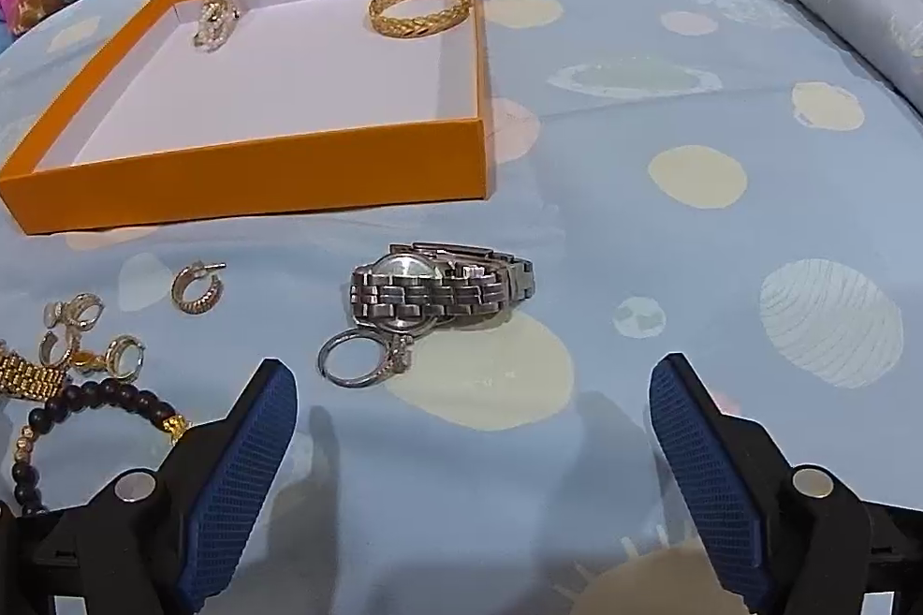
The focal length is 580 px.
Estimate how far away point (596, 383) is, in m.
0.139
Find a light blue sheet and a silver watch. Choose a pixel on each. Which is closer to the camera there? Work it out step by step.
Light blue sheet: at (473, 603), depth ≈ 10.4 cm
Silver watch: at (421, 285), depth ≈ 15.5 cm
Depths: 10.4 < 15.5
Answer: light blue sheet
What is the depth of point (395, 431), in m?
0.135
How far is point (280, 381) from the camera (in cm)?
10.6
